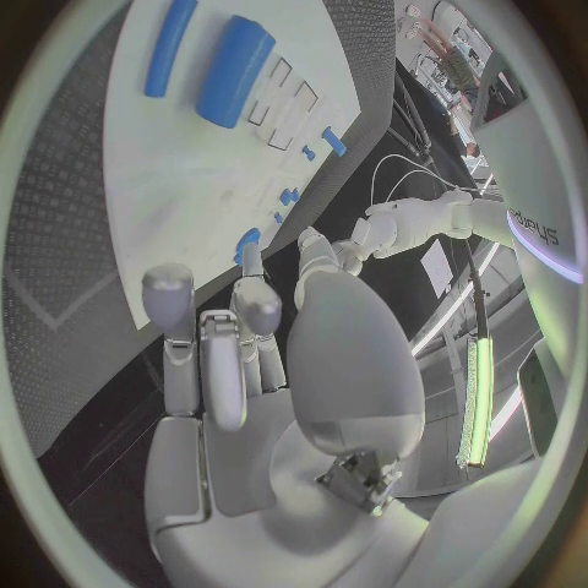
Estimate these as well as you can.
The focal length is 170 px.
Prompt: How far is point (241, 216) from where the picture was taken?
Response: About 253mm

Prompt: Work out which of point (217, 161) and point (297, 191) is closer to the camera.
Response: Point (217, 161)

Prompt: camera to point (320, 190) distance pls
Response: About 492mm

